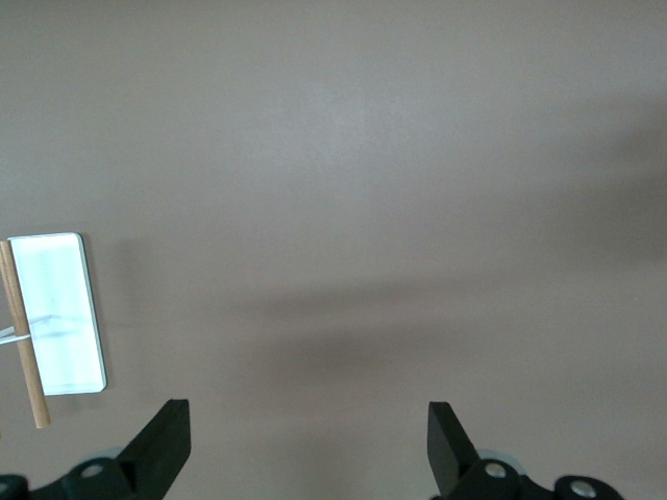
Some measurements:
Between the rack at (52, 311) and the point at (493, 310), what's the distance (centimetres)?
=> My estimate is 63.7 centimetres.
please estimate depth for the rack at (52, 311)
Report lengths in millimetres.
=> That's 586 millimetres.
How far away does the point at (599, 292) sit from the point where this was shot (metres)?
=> Depth: 0.557 metres.
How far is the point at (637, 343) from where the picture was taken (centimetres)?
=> The depth is 56.6 centimetres.
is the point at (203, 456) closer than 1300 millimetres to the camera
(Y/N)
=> Y
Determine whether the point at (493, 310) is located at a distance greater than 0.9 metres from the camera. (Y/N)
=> N
